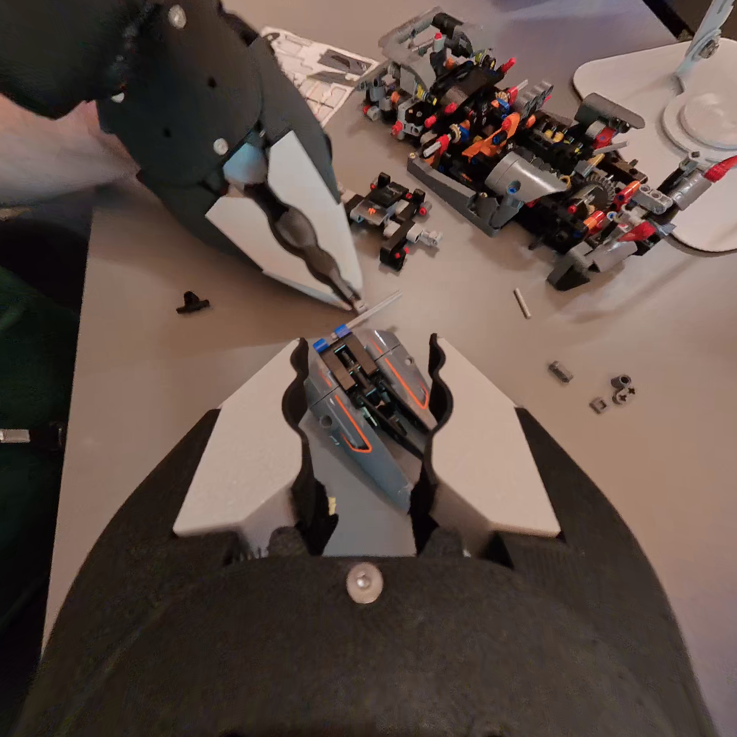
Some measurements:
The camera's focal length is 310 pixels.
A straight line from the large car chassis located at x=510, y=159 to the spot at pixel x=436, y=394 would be 195 millimeters long.
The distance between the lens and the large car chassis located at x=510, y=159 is 208 millimeters.
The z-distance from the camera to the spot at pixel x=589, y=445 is 192 millimeters.
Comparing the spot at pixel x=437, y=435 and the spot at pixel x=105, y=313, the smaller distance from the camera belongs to the spot at pixel x=437, y=435.
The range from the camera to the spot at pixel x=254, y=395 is 95 millimeters.
